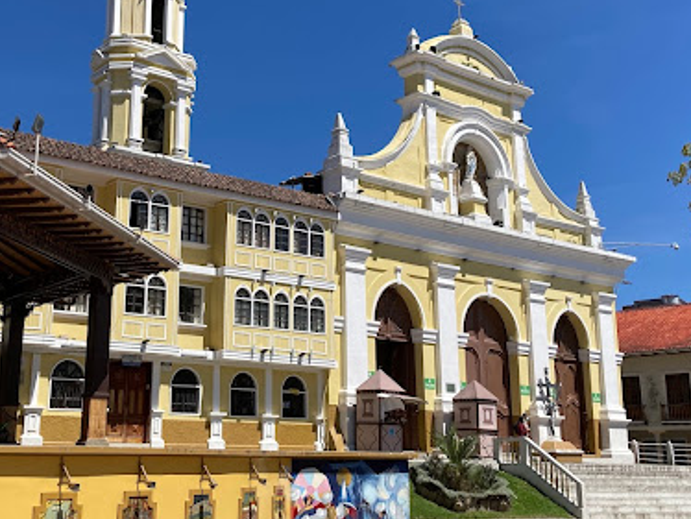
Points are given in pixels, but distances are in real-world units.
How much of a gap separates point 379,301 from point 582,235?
12.1 meters

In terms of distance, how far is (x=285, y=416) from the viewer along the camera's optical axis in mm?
29961

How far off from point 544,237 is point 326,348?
13.2 meters

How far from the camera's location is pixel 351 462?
1828 centimetres

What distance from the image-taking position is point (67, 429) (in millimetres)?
25090

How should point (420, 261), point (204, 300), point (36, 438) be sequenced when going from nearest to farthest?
point (36, 438) < point (204, 300) < point (420, 261)

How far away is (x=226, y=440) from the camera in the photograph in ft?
92.7

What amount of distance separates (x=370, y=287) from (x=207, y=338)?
6973mm

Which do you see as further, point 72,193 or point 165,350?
point 165,350

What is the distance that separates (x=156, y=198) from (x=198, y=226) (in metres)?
1.90

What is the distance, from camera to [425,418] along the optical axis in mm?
34114

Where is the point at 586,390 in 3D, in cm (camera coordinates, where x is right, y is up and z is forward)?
(981, -533, 4075)

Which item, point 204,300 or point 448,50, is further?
point 448,50

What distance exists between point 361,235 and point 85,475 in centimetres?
2144

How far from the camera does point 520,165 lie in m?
39.8

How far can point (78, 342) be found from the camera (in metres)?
25.4

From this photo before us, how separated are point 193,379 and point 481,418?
30.8 ft

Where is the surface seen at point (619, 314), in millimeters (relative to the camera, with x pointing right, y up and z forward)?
(15934, -3175, 58029)

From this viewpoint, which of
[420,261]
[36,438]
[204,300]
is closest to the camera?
[36,438]

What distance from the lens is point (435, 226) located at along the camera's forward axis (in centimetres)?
3533

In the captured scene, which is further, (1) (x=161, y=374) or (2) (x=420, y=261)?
(2) (x=420, y=261)

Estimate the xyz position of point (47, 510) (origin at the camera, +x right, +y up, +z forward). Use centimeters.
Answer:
(-365, -308, 1165)

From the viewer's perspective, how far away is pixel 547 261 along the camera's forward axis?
39783 millimetres
